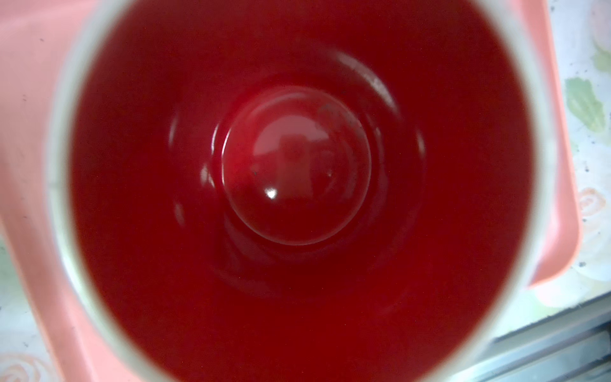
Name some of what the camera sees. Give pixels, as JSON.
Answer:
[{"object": "red-lined cup", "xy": [298, 185]}]

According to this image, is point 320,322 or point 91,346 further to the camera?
point 91,346

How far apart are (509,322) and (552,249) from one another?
66 millimetres

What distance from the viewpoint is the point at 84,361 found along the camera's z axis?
0.477ft

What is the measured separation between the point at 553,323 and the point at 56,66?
1.383 feet

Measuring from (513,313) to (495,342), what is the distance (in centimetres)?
2.8

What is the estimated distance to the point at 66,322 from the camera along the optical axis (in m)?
0.142

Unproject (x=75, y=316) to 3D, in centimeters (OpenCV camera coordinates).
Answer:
(-14.8, 8.3, 14.3)

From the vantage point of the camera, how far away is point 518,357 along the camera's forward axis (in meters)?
0.186

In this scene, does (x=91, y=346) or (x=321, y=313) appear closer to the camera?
(x=321, y=313)

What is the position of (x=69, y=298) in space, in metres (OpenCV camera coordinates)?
(-0.151, 0.071, 0.142)

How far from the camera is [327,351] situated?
0.066 m

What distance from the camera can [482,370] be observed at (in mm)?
184

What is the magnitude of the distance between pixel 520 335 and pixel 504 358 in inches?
0.90

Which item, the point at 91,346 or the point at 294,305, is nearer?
the point at 294,305

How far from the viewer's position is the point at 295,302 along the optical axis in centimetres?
9.1

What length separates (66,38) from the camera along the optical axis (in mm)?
134

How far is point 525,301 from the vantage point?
0.595 ft
